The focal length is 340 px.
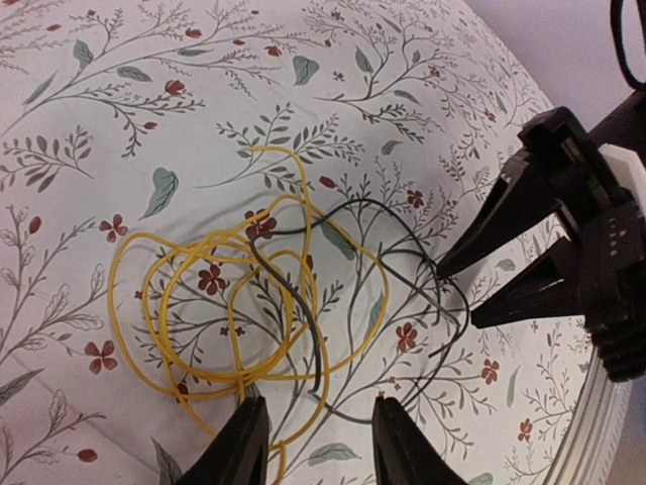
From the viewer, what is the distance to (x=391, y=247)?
0.191 meters

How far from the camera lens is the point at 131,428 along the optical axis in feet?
0.352

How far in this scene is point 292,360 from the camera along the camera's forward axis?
14.6 cm

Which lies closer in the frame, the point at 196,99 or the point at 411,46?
the point at 196,99

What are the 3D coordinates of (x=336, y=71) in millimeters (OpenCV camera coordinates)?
(12, -120, 229)

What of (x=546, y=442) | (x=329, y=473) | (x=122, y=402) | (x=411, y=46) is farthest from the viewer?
(x=411, y=46)

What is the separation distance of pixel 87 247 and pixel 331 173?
0.132m

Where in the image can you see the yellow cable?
(304, 293)

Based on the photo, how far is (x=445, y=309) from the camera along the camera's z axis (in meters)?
0.193

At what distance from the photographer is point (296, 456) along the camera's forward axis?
130 millimetres

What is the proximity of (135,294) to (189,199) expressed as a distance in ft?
0.165

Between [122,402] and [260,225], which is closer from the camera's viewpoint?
[122,402]

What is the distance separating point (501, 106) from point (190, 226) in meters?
0.354

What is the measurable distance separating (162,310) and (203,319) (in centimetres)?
1.8

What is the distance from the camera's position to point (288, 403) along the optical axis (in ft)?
0.452

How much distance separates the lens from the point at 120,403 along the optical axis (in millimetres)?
109

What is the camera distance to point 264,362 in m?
0.138

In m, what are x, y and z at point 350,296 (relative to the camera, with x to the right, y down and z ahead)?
(0.015, 0.029, 0.169)
